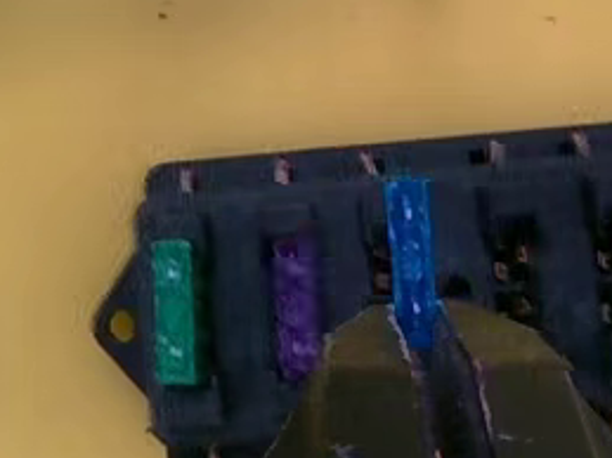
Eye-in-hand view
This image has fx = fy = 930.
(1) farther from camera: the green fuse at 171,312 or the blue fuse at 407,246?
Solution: The green fuse
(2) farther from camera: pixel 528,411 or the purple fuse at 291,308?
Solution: The purple fuse at 291,308
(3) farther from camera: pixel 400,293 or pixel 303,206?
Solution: Pixel 303,206
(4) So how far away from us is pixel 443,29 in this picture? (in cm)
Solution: 17 cm
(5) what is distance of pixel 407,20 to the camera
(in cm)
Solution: 17 cm
